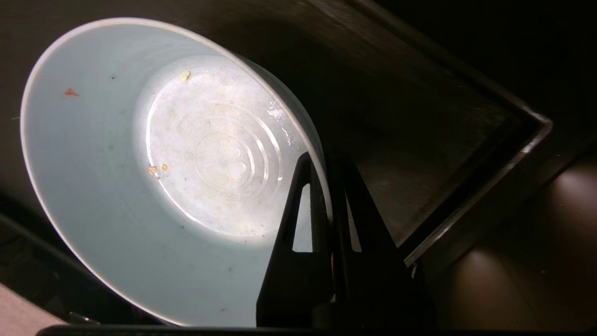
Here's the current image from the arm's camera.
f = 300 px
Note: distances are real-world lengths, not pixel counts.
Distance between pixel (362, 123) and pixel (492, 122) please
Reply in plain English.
As the crow flies, pixel (362, 123) to pixel (492, 122) is 7.1 centimetres.
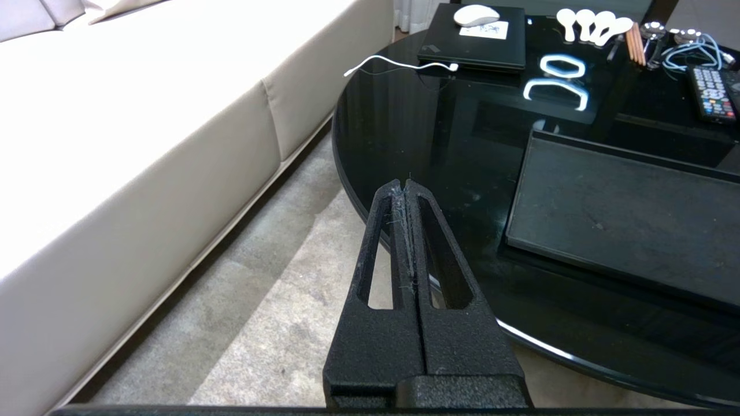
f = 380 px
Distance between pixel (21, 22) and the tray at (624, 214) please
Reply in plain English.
As the crow flies, pixel (21, 22) to the tray at (624, 214) is 146.5 centimetres.
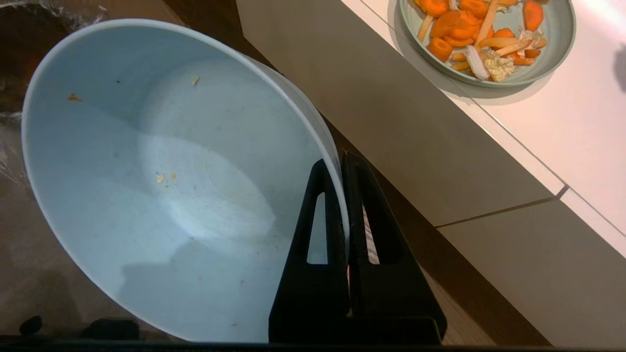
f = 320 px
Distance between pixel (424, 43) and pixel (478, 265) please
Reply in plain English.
As the crow flies, pixel (424, 43) to pixel (478, 265) is 42.3 centimetres.
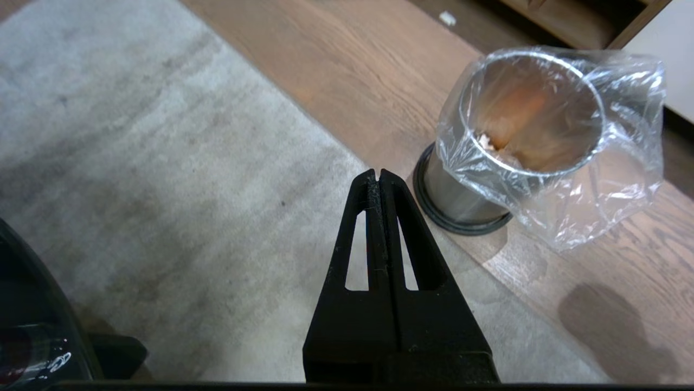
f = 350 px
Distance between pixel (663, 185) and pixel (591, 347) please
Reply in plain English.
As the crow flies, pixel (663, 185) to pixel (591, 347) is 39.7 centimetres.
